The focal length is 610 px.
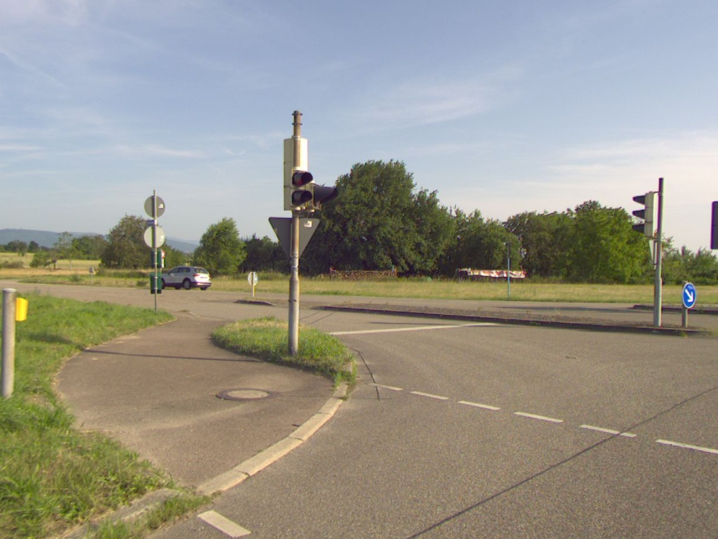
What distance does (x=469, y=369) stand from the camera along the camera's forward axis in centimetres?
922

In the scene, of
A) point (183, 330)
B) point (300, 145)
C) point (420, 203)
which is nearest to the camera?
point (300, 145)

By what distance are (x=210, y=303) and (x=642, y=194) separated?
54.7ft

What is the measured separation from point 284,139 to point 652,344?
332 inches

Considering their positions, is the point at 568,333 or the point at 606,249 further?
the point at 606,249

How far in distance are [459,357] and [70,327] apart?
757cm

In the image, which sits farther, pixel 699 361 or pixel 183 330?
pixel 183 330

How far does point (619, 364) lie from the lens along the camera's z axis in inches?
395

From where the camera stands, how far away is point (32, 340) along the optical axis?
951cm

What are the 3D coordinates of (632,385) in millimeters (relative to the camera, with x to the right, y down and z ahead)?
(3517, 1447, 8379)

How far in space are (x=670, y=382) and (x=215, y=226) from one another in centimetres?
6130

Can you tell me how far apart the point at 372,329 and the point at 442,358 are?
15.7ft

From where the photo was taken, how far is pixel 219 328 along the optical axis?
12908 millimetres

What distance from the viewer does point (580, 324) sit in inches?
693

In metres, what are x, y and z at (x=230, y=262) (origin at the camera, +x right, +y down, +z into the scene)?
(-14.47, -0.81, 67.23)

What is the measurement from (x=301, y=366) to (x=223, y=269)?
193 ft

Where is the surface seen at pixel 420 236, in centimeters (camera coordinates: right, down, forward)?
(762, -396, 7881)

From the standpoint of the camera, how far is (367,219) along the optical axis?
7887 cm

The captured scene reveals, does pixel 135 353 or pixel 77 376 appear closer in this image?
pixel 77 376

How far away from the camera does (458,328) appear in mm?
15992

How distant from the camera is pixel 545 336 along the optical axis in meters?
14.3

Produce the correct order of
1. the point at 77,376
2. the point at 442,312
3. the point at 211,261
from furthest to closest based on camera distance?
the point at 211,261 → the point at 442,312 → the point at 77,376

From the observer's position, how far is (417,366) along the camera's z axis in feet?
31.3
